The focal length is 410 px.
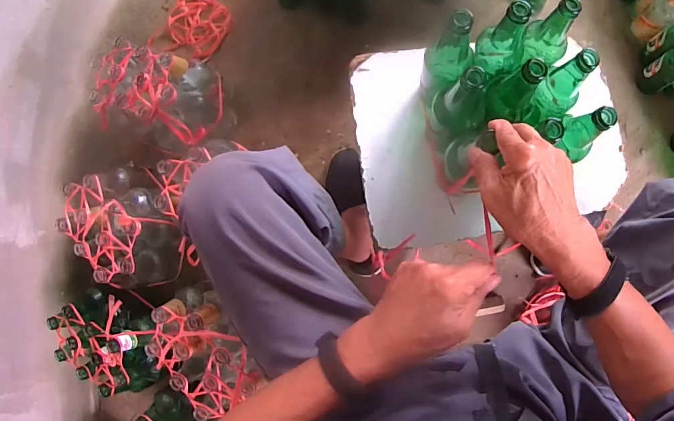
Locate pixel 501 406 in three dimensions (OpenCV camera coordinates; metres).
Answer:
(0.150, 0.202, 0.355)

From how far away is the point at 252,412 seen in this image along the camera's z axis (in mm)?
345

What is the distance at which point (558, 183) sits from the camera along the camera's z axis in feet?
1.029

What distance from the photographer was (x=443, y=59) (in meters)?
0.482

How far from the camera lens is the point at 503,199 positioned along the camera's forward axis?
32.8cm

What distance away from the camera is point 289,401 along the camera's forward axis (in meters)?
0.341

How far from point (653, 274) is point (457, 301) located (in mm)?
243

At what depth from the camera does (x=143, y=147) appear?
2.886 feet

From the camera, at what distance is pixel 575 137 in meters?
0.433

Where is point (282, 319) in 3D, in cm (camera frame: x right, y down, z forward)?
(-6.0, 11.4, 41.7)

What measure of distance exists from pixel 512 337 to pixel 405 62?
1.530 ft

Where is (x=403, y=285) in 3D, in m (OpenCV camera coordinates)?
(0.055, 0.065, 0.348)

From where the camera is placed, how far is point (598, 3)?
0.785 meters

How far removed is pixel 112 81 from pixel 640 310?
87.3 centimetres

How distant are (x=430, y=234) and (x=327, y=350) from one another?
331 millimetres

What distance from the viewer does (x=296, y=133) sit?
88.7 cm

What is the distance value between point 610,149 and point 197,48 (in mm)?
947
